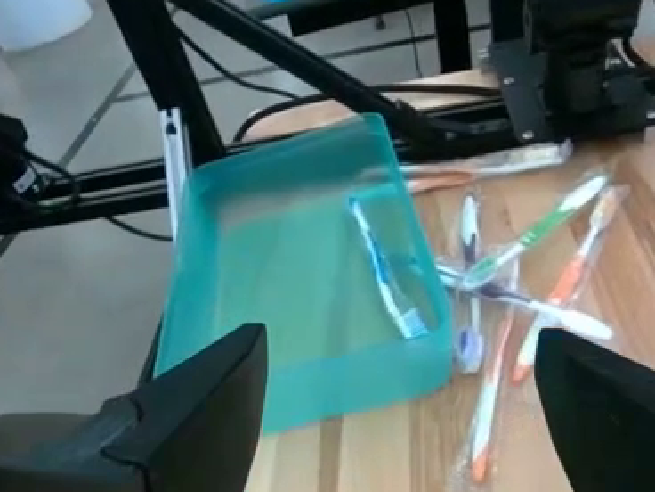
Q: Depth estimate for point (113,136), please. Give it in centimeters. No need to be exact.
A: 263
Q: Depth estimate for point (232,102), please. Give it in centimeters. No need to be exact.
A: 262
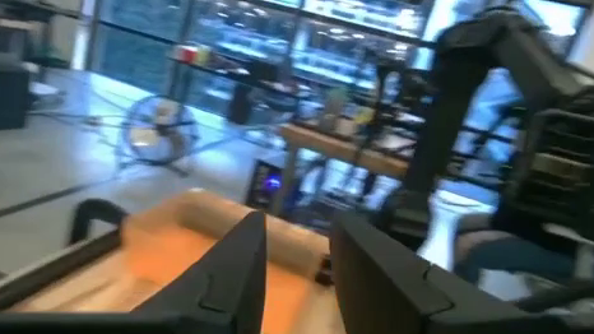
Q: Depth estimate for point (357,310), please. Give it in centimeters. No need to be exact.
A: 9
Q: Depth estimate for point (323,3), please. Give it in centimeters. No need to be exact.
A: 443
